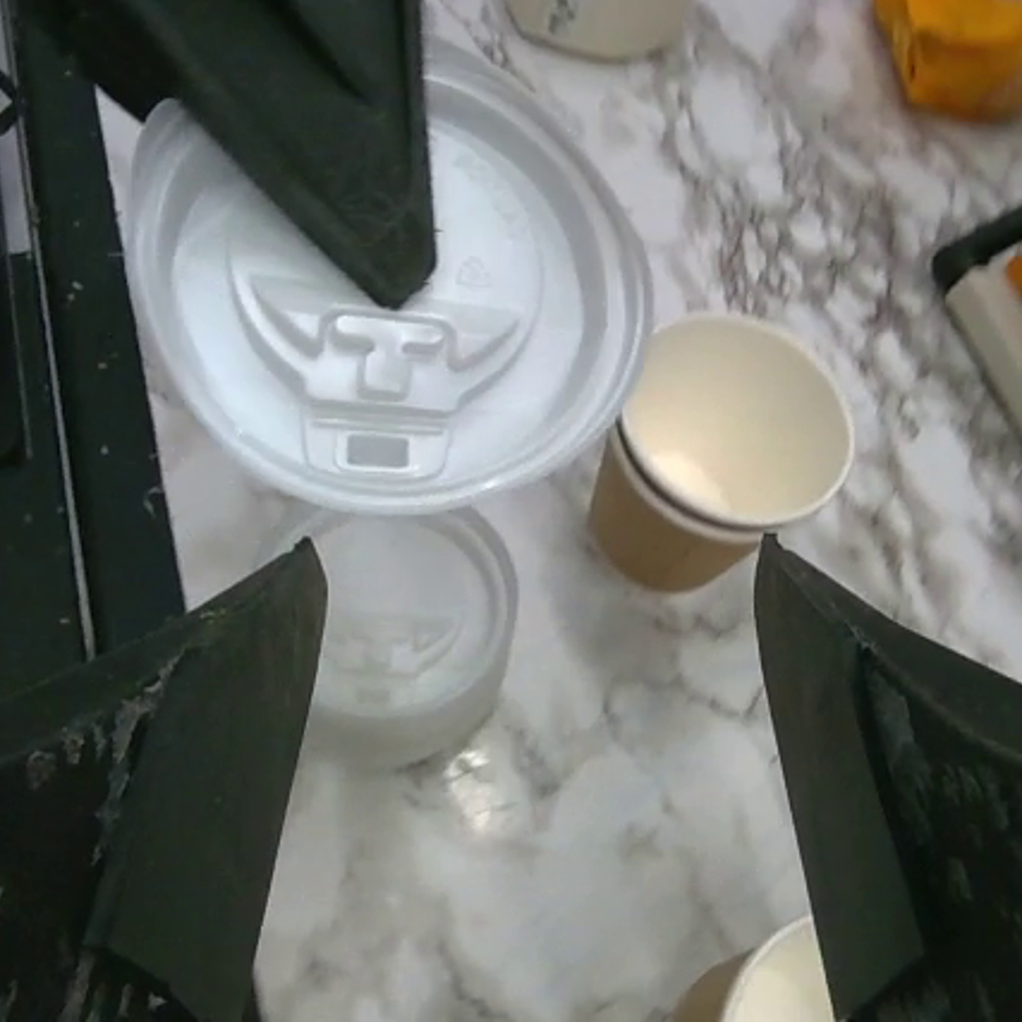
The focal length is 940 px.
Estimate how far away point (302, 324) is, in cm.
15.5
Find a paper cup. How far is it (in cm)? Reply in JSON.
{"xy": [776, 984], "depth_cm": 25.6}
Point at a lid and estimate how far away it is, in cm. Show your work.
Position in the image: (357, 405)
Opposite edges: (150, 341), (634, 235)
Apparent size = √((634 − 150)² + (341 − 235)²) = 495 px
Real size ≈ 8.3 cm
Depth = focal length × real size ÷ apparent size = 940 × 8.3 ÷ 495 = 15.8 cm
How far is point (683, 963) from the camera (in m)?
0.337
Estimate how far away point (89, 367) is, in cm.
40.8
